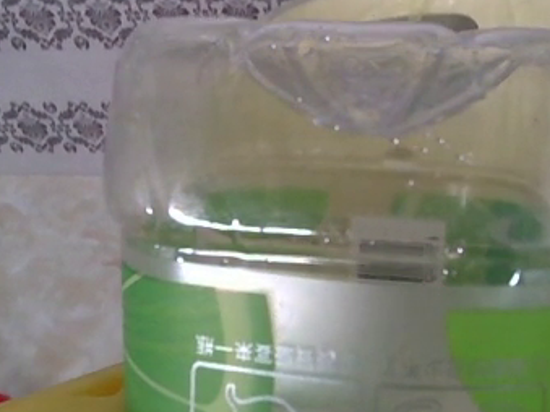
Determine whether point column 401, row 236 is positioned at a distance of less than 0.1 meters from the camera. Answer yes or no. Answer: yes
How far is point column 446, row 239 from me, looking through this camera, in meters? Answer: approximately 0.062 meters
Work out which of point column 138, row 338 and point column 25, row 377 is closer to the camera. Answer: point column 138, row 338
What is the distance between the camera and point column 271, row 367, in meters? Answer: approximately 0.063 meters
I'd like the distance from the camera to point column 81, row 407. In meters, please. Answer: approximately 0.078 meters
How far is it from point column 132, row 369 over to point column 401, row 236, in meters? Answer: approximately 0.032 meters
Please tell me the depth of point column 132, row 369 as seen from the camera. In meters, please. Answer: approximately 0.070 meters
